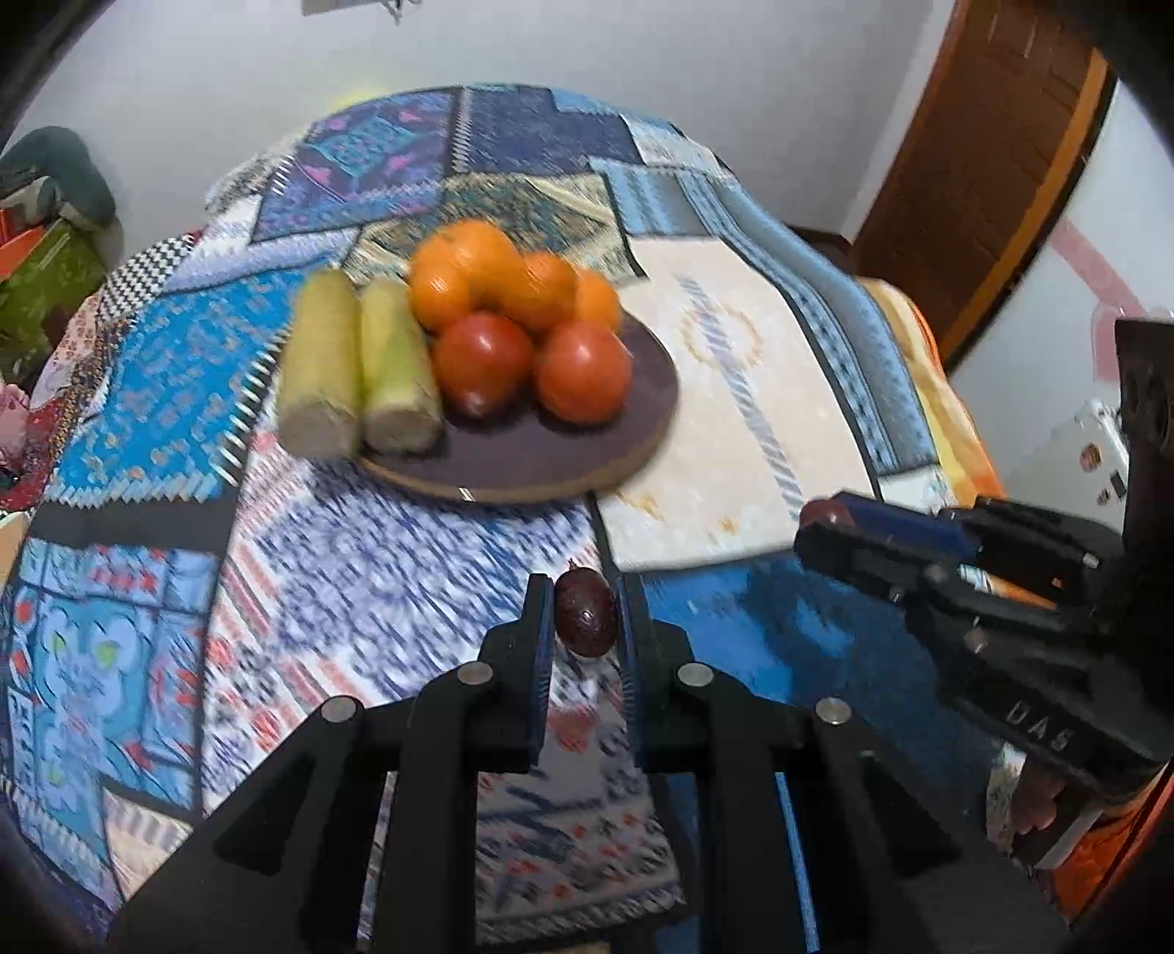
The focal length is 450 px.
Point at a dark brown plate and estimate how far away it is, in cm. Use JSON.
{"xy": [523, 459], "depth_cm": 19.7}
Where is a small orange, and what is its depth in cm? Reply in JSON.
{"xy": [540, 299], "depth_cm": 19.1}
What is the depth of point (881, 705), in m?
0.156
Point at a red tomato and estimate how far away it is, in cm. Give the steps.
Pixel: (483, 359)
Edge pixels: (451, 404), (510, 321)
Size in the image = √((510 - 451)² + (404 - 321)²) = 102 px
Actual size ≈ 4.5 cm
Distance from the camera = focal length × actual size / size in the image = 450 × 4.5 / 102 = 19.9 cm
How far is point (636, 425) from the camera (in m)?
0.216
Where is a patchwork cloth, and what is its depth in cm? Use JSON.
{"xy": [291, 594], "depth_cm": 14.2}
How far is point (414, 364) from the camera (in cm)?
17.1
